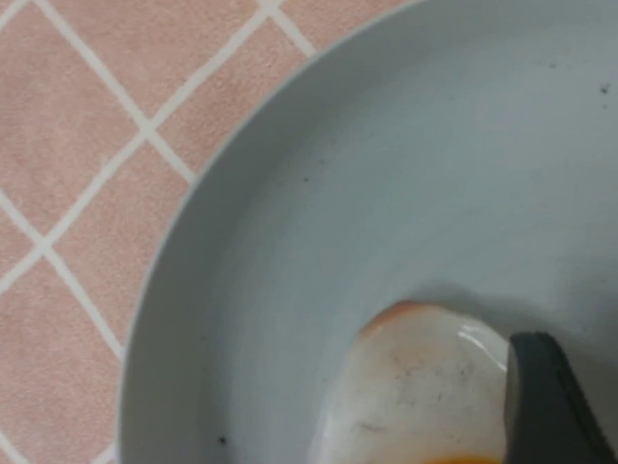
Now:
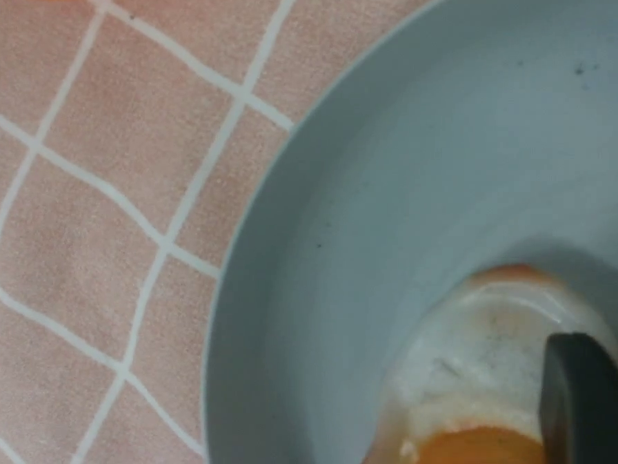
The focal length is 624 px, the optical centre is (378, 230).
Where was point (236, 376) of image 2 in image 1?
[177, 276]
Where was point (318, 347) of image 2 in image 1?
[266, 276]
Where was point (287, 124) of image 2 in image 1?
[306, 48]
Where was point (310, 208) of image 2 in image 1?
[306, 133]
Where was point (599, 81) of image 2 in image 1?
[611, 101]
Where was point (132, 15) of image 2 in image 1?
out of view
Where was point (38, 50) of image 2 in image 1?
out of view
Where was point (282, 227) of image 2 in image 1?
[273, 142]
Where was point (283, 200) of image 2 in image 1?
[284, 114]
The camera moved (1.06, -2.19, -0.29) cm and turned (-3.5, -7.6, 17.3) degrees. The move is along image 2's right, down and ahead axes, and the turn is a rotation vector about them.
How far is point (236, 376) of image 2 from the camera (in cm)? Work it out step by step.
Same point in image 1: (177, 276)
Lens distortion: small
Without the rotation = (177, 276) rotated by (3.5, 7.6, -17.3) degrees = (281, 281)
Parallax in y = 281 - 376 = -95 px
Pixels from centre = 281 - 230 = 51 px
Depth = (focal length * move down - pixels from centre * move ahead) / parallax = (624 * (-2.19) - 51 * (-0.29)) / (-95) = (-1366.56 - (-14.79)) / (-95) = -1351.77 / (-95) = 14.2 cm
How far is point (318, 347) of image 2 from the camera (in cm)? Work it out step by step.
Same point in image 1: (266, 276)
Lens distortion: small
Without the rotation = (266, 276) rotated by (3.5, 7.6, -17.3) degrees = (362, 256)
Parallax in y = 256 - 347 = -91 px
Pixels from centre = 256 - 230 = 26 px
Depth = (focal length * move down - pixels from centre * move ahead) / parallax = (624 * (-2.19) - 26 * (-0.29)) / (-91) = (-1366.56 - (-7.54)) / (-91) = -1359.02 / (-91) = 14.9 cm
